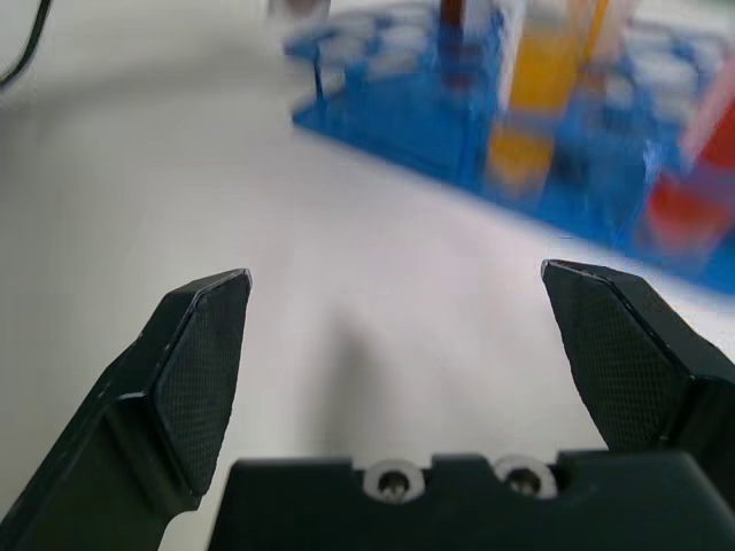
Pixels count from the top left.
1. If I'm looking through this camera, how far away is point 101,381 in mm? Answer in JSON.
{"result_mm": 61}
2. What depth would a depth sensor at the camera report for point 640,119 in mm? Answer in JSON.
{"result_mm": 188}
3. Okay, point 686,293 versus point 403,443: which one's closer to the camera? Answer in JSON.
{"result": "point 403,443"}
